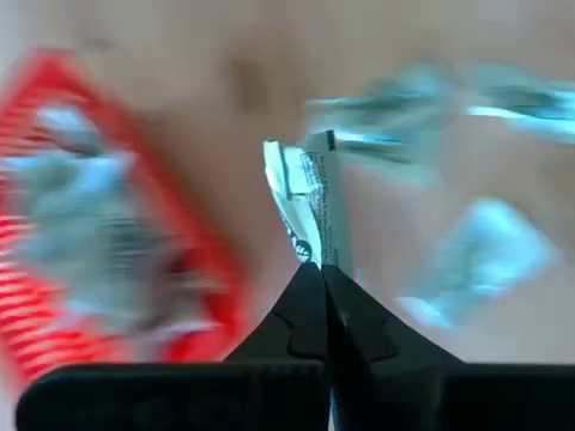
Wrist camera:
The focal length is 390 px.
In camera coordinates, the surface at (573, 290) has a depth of 171 mm.
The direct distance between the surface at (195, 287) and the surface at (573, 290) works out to 178 mm.
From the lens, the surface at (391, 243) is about 188 mm away.
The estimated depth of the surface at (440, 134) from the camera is 182 mm.
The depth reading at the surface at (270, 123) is 201 mm.
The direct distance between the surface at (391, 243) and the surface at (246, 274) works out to 76 mm.
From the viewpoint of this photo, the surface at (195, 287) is 202 mm away.
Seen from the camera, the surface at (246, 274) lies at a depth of 205 mm.
